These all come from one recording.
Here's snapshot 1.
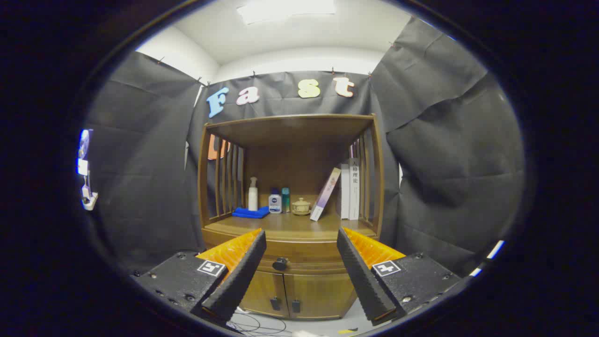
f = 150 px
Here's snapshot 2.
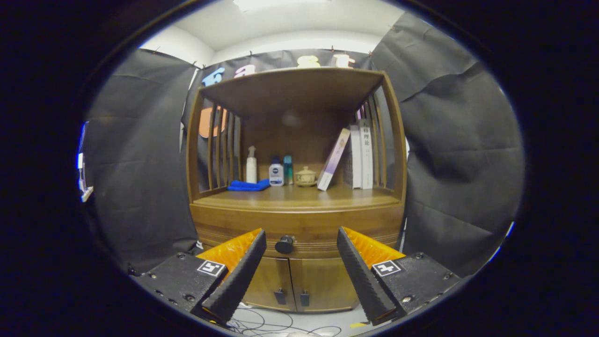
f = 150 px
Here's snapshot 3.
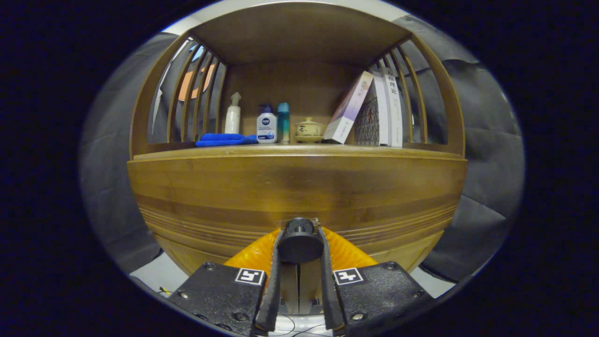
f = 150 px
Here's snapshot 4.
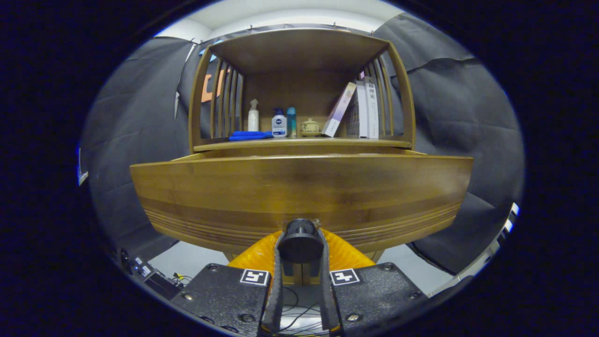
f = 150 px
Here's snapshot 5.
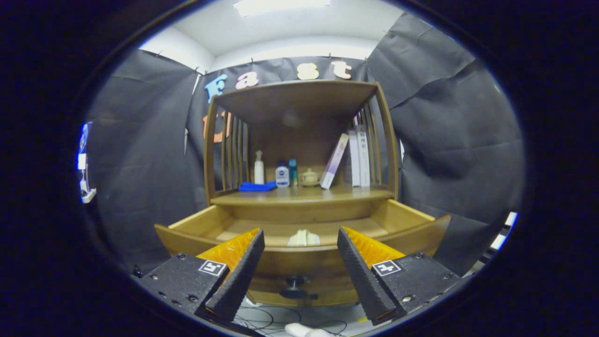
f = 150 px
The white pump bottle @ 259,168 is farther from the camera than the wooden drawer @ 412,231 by 51 centimeters.
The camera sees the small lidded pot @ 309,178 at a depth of 64 centimeters.
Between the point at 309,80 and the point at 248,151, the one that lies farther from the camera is the point at 248,151.
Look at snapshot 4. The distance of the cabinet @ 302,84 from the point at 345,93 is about 25 centimeters.
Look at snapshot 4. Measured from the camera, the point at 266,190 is 13 centimeters away.
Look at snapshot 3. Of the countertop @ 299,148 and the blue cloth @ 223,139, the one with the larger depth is the blue cloth.
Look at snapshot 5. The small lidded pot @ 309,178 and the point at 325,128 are 30 centimeters apart.
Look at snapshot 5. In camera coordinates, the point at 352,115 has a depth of 65 centimeters.
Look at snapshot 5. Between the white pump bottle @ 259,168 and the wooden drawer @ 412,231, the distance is 65 centimeters.
